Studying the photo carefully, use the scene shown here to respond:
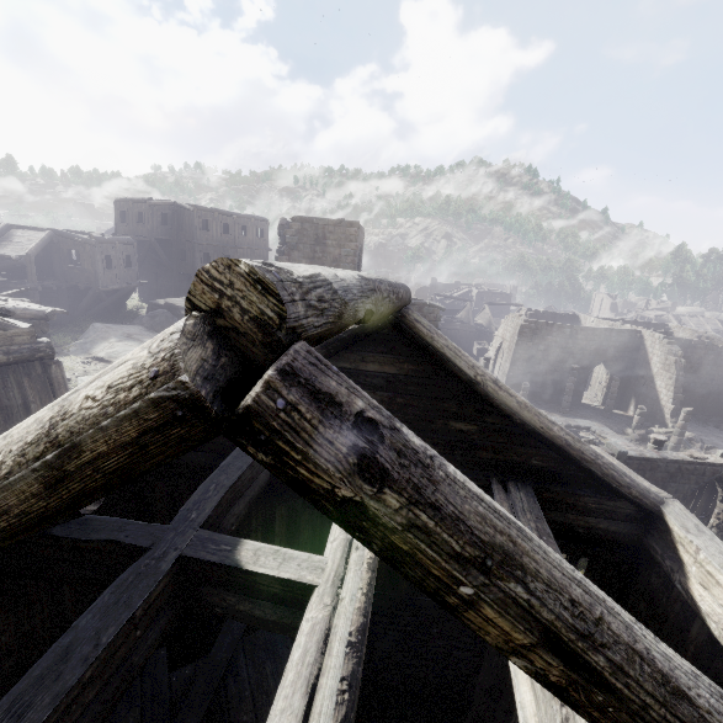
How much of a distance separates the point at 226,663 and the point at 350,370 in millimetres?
5277

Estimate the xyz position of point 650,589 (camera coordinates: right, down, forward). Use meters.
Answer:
(4.41, 3.48, 5.97)

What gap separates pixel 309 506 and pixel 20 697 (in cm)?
444

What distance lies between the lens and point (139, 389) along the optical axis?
4.22ft

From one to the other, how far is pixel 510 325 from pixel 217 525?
34.2 meters

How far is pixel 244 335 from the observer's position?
59.5 inches

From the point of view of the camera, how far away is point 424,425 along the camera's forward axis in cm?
628

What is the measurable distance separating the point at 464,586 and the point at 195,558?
377cm

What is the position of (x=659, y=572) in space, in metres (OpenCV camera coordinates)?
(4.42, 3.13, 5.81)

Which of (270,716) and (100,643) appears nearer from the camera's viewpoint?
(270,716)

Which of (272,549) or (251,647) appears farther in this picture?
(251,647)

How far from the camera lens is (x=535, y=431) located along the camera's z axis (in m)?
5.89

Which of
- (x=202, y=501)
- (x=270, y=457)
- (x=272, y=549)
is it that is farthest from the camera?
(x=202, y=501)

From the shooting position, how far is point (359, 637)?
3.51 m

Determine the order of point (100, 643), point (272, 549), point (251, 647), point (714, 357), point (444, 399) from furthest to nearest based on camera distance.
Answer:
point (714, 357), point (251, 647), point (444, 399), point (272, 549), point (100, 643)

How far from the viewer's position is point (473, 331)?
49.2 m

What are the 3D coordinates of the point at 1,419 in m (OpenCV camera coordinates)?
(-8.58, 1.38, 9.34)

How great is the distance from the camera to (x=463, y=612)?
137 cm

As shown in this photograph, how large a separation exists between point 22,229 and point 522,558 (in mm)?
31257

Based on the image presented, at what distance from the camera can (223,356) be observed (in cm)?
145

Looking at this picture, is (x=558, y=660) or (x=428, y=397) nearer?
(x=558, y=660)

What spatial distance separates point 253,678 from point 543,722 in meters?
5.06

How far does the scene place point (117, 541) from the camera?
4262 mm
